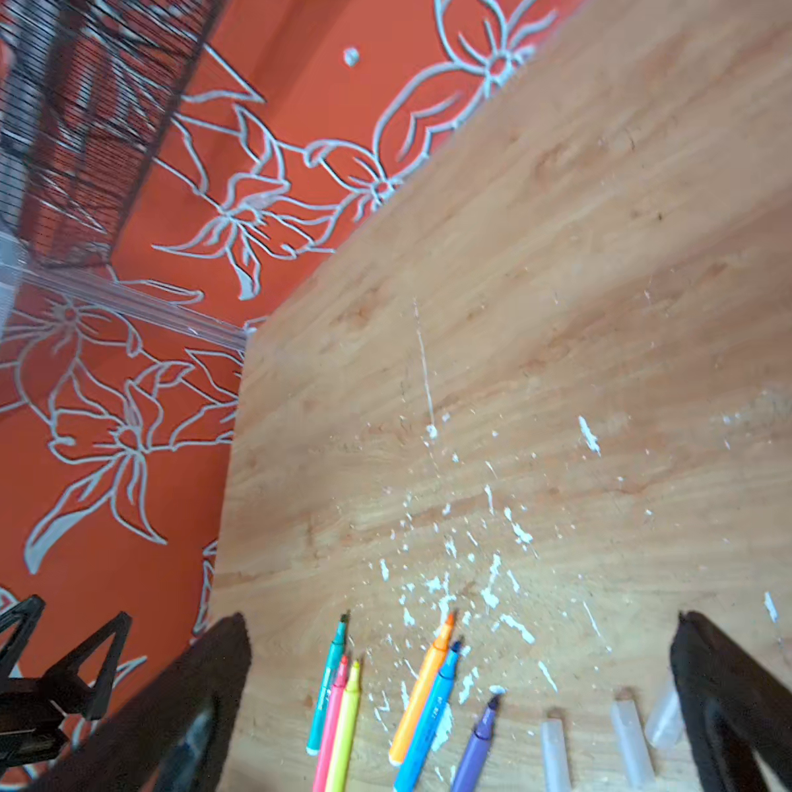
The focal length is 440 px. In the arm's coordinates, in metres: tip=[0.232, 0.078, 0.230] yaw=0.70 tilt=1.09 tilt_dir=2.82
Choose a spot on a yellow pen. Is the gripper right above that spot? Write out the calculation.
Yellow pen: pixel (342, 749)
Spot straight below the gripper: (746, 598)
Gap right in the picture: about -0.361 m
Gap up in the picture: about -0.127 m
Picture right, in the arm's axes = (cos(yaw), sin(yaw)) = (cos(0.70), sin(0.70)) = (0.765, 0.644)
Picture up, in the arm's axes = (-sin(yaw), cos(yaw)) = (-0.644, 0.765)
Move = gap right * picture right + gap up * picture up = -0.361 * (0.765, 0.644) + (-0.127) * (-0.644, 0.765) = (-0.194, -0.330) m
Target = tip + move = (0.232, 0.078) + (-0.194, -0.330) = (0.038, -0.252) m
Distance to move = sqrt((-0.194)^2 + (-0.330)^2) = 0.383 m
Lined up (within 0.02 m)? 0.383 >= 0.02, so no
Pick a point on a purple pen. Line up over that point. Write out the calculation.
Purple pen: pixel (483, 732)
Spot straight below the gripper: (746, 598)
Gap right in the picture: about -0.183 m
Gap up in the picture: about -0.085 m
Picture right, in the arm's axes = (cos(yaw), sin(yaw)) = (cos(0.70), sin(0.70)) = (0.765, 0.644)
Picture up, in the arm's axes = (-sin(yaw), cos(yaw)) = (-0.644, 0.765)
Move = gap right * picture right + gap up * picture up = -0.183 * (0.765, 0.644) + (-0.085) * (-0.644, 0.765) = (-0.085, -0.183) m
Target = tip + move = (0.232, 0.078) + (-0.085, -0.183) = (0.147, -0.105) m
Distance to move = sqrt((-0.085)^2 + (-0.183)^2) = 0.202 m
Lined up before the move (within 0.02 m)? 0.202 >= 0.02, so no
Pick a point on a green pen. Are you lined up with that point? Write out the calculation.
Green pen: pixel (338, 641)
Spot straight below the gripper: (746, 598)
Gap right in the picture: about -0.382 m
Gap up in the picture: about -0.045 m
Picture right, in the arm's axes = (cos(yaw), sin(yaw)) = (cos(0.70), sin(0.70)) = (0.765, 0.644)
Picture up, in the arm's axes = (-sin(yaw), cos(yaw)) = (-0.644, 0.765)
Move = gap right * picture right + gap up * picture up = -0.382 * (0.765, 0.644) + (-0.045) * (-0.644, 0.765) = (-0.263, -0.280) m
Target = tip + move = (0.232, 0.078) + (-0.263, -0.280) = (-0.031, -0.202) m
Distance to move = sqrt((-0.263)^2 + (-0.280)^2) = 0.384 m
Lined up (within 0.02 m)? 0.384 >= 0.02, so no
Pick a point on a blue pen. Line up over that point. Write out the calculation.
Blue pen: pixel (439, 699)
Spot straight below the gripper: (746, 598)
Gap right in the picture: about -0.230 m
Gap up in the picture: about -0.073 m
Picture right, in the arm's axes = (cos(yaw), sin(yaw)) = (cos(0.70), sin(0.70)) = (0.765, 0.644)
Picture up, in the arm's axes = (-sin(yaw), cos(yaw)) = (-0.644, 0.765)
Move = gap right * picture right + gap up * picture up = -0.230 * (0.765, 0.644) + (-0.073) * (-0.644, 0.765) = (-0.129, -0.204) m
Target = tip + move = (0.232, 0.078) + (-0.129, -0.204) = (0.103, -0.126) m
Distance to move = sqrt((-0.129)^2 + (-0.204)^2) = 0.241 m
Lined up before the move (within 0.02 m)? 0.241 >= 0.02, so no
